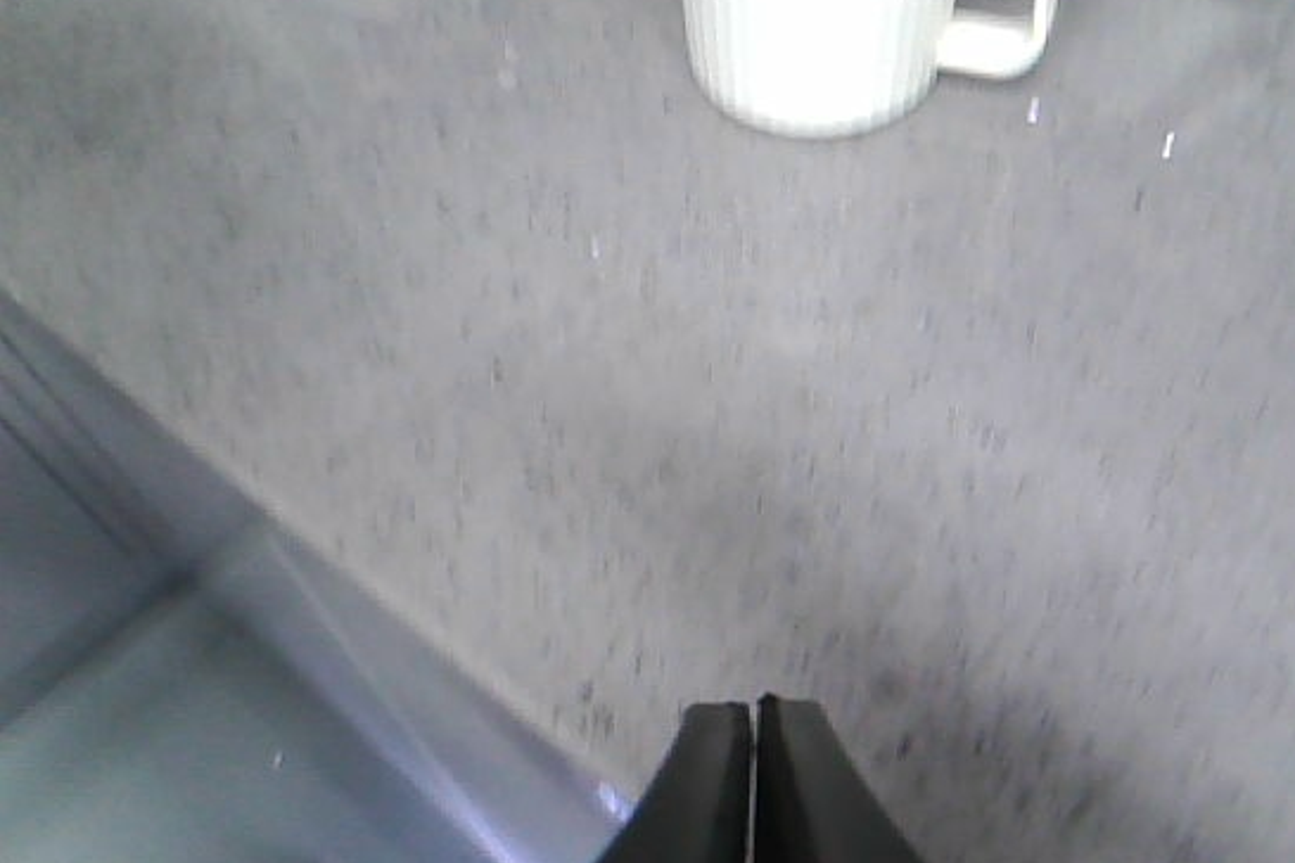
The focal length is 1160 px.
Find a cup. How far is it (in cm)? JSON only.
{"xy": [800, 48], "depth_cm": 30.8}
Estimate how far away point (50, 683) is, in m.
1.097
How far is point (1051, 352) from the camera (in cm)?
29.0
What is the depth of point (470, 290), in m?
0.302
